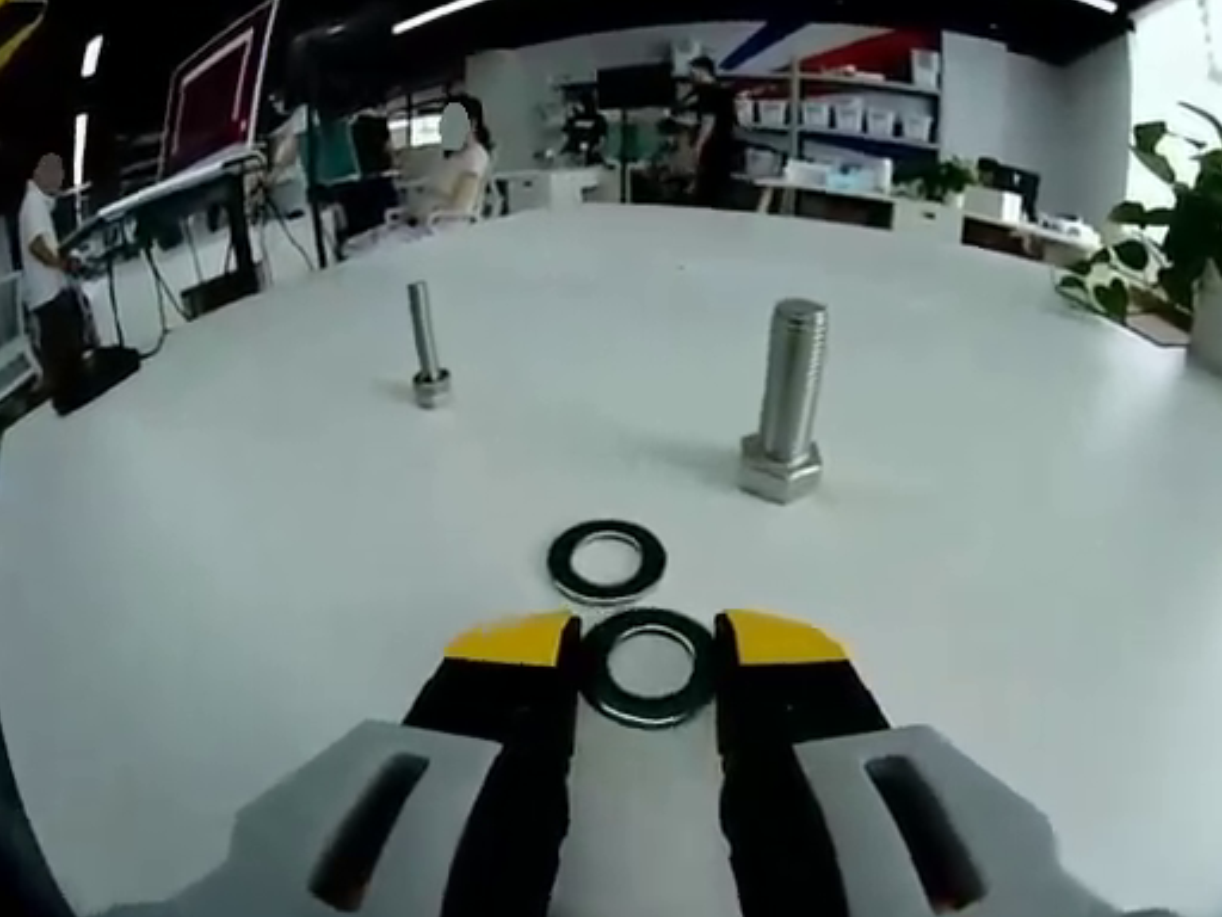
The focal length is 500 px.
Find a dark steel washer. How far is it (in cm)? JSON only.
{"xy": [578, 588], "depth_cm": 12.6}
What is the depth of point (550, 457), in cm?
18.8
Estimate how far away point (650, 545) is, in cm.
14.2
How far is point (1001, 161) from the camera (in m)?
2.958
